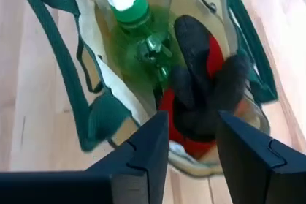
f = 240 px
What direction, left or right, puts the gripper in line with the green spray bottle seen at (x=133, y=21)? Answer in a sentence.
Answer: In the photo, the green spray bottle seen at (x=133, y=21) is found to the left of the gripper.
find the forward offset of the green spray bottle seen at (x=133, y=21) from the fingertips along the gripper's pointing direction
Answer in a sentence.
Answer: Depth-wise, along the approach, the green spray bottle seen at (x=133, y=21) lies in front of the fingers by 4.5 inches.
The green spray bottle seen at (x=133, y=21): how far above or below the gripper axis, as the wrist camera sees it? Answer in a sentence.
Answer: The up/down offset of the green spray bottle seen at (x=133, y=21) from the tool axis, in the gripper's own frame, is 1.3 inches up.
